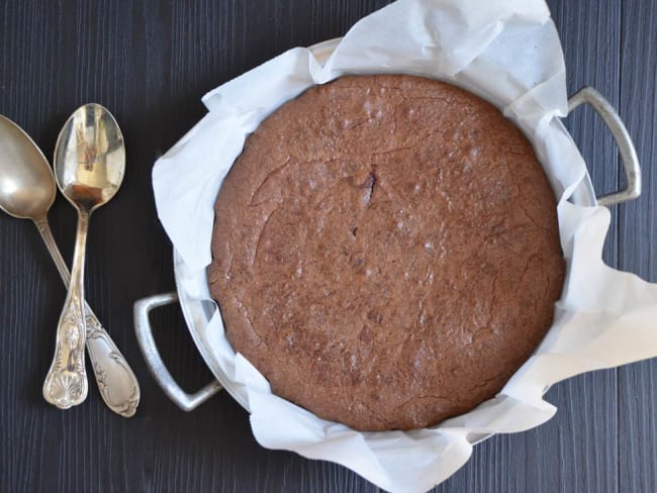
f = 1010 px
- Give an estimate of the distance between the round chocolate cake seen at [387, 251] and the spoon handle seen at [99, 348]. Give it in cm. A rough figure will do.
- They're about 20 centimeters apart.
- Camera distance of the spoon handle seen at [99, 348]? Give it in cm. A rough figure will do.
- Around 66 centimeters.
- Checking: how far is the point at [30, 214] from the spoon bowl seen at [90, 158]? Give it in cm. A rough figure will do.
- I get 5 centimeters.
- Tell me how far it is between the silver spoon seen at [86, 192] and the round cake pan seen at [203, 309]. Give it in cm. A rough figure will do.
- 11 centimeters
